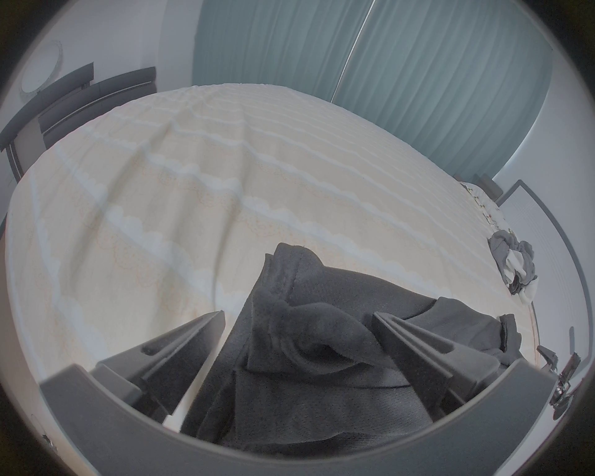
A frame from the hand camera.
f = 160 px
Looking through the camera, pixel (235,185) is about 13 cm away.
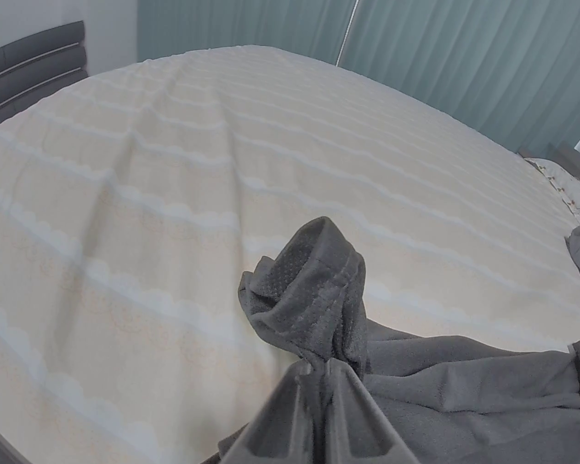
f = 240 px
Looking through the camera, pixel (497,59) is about 86 cm away.
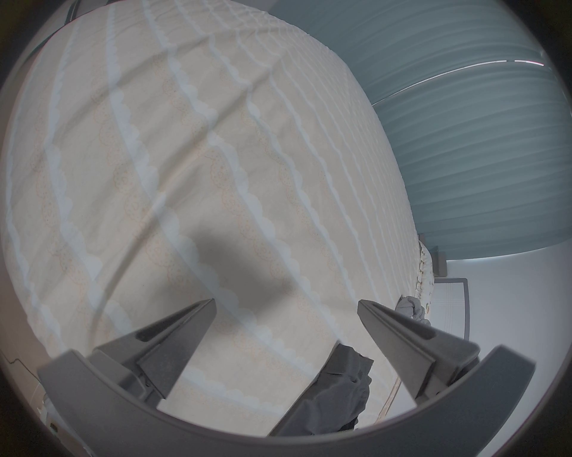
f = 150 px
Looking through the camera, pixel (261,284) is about 15 cm away.
